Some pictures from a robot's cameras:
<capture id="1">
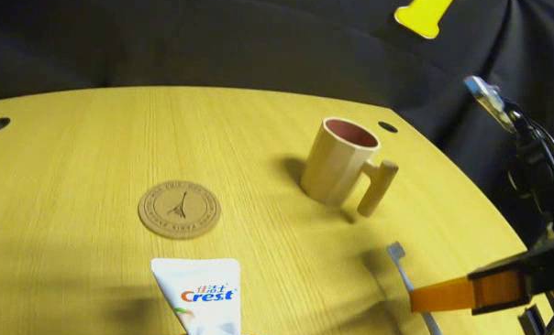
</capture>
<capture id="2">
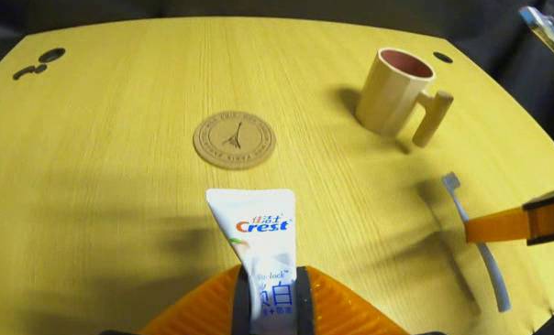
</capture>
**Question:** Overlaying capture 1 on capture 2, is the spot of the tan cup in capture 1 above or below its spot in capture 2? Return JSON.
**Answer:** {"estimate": "below"}

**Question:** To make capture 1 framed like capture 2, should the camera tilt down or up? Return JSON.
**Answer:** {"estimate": "down"}

